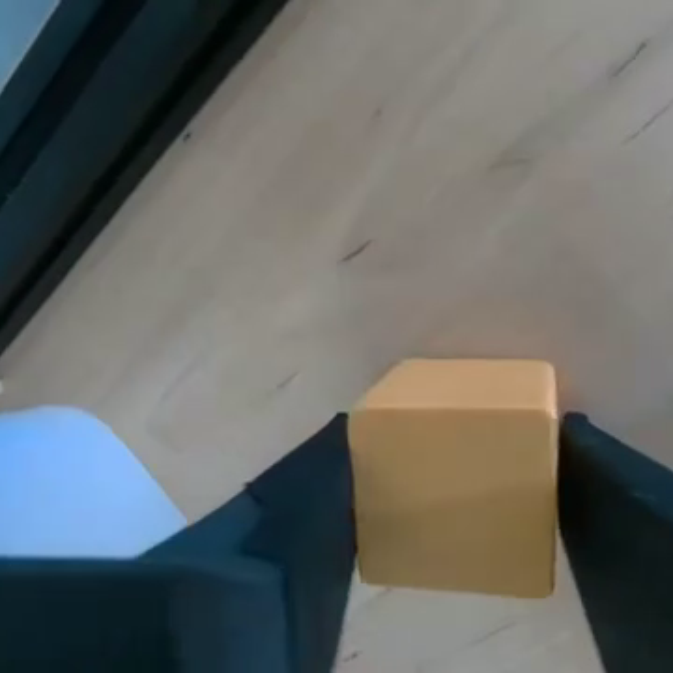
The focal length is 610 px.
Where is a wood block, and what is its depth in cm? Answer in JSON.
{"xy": [453, 429], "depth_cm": 8.6}
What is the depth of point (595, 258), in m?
0.10
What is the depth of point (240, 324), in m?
0.13
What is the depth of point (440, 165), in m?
0.11
